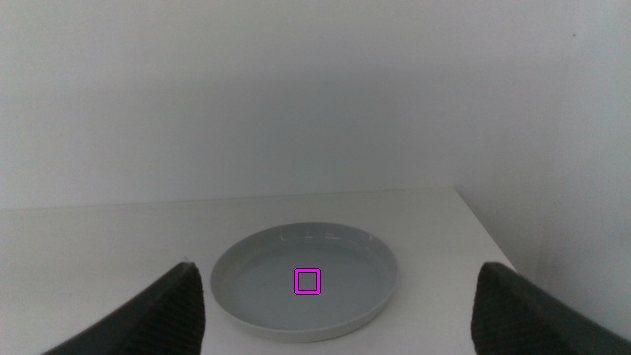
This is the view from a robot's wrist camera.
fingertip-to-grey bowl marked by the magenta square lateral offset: 17 mm left
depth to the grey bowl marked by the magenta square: 455 mm
